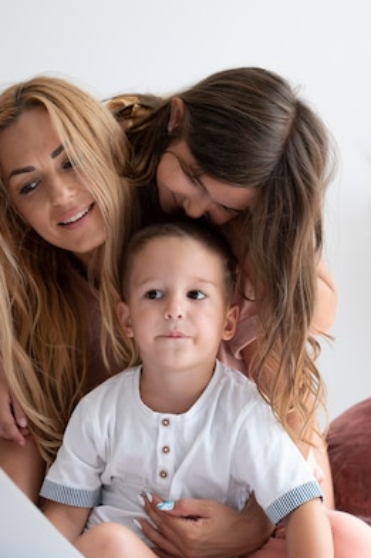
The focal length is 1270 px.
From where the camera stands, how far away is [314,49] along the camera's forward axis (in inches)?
124

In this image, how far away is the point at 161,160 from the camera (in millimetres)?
1852

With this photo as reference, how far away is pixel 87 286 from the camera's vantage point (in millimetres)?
1988

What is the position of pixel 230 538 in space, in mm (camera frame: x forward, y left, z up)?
(1649, -59, -335)

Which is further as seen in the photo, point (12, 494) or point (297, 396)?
point (297, 396)

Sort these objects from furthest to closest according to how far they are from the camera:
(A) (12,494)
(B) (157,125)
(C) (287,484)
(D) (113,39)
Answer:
(D) (113,39), (B) (157,125), (C) (287,484), (A) (12,494)

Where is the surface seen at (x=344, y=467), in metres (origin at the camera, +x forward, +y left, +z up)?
(2.08, -0.26, -0.31)

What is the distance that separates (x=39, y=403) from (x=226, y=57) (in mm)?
1467

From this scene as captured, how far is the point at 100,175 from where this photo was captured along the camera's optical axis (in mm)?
1841

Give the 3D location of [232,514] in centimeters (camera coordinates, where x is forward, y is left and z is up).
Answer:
(166, -6, -31)

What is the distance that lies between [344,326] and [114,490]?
1.46m

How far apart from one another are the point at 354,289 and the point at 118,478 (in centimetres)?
149

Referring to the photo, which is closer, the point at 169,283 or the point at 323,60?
the point at 169,283

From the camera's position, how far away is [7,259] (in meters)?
1.93

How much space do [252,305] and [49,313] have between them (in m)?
0.32

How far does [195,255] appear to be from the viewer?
1.70m

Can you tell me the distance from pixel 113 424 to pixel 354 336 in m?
1.47

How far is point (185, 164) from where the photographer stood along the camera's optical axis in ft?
5.89

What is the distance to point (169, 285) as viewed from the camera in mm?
1690

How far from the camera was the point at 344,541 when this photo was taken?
1640mm

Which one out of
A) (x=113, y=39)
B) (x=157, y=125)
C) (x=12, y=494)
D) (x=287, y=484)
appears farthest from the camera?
(x=113, y=39)

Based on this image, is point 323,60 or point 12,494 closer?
point 12,494

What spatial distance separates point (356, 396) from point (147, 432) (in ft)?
4.82
